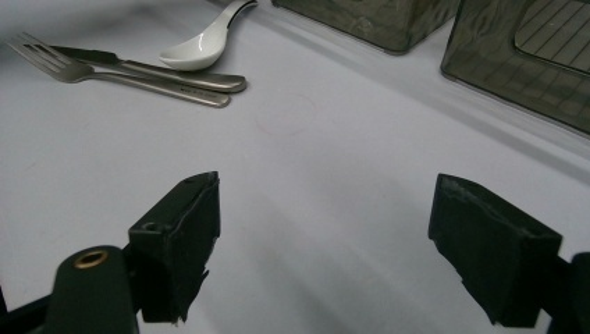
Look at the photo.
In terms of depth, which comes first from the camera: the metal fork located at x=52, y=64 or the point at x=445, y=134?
the point at x=445, y=134
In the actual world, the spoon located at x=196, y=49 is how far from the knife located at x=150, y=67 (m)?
0.038 m
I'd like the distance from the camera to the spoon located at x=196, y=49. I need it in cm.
24.1 cm
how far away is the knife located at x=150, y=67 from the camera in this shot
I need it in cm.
23.2 cm
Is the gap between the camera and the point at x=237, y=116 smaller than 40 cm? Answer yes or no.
yes
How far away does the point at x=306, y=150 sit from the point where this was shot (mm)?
172 mm
